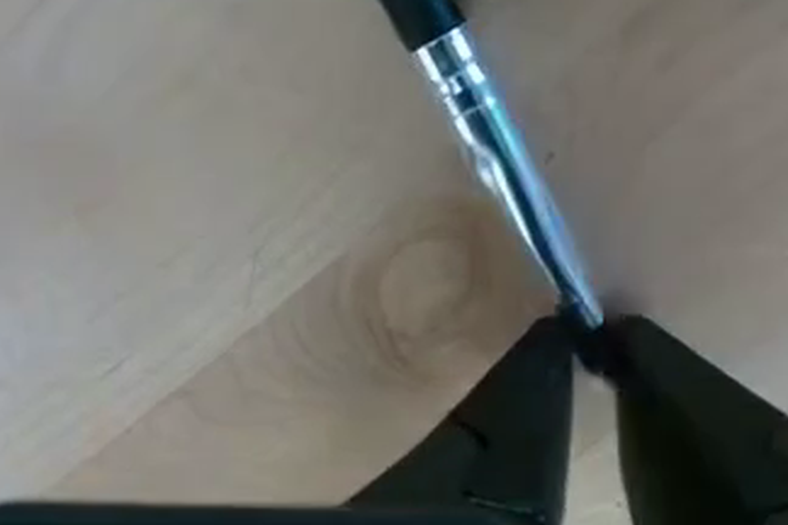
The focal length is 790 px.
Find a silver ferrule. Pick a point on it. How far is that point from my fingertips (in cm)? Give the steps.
Where the fingertips would meet: pixel (586, 352), depth ≈ 11.0 cm
Silver ferrule: pixel (497, 156), depth ≈ 8.7 cm
Forward = object depth − fingertip depth = 8.7 − 11.0 = -2.3 cm
Right of the fingertips ≈ -1.2 cm
Down from the fingertips ≈ -2.5 cm
Total distance = √(forward² + right² + down²) = √((-2.3)² + (-1.2)² + (-2.5)²) = 3.6 cm
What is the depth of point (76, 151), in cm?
9.2
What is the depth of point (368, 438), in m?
0.103
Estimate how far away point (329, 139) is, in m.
0.088
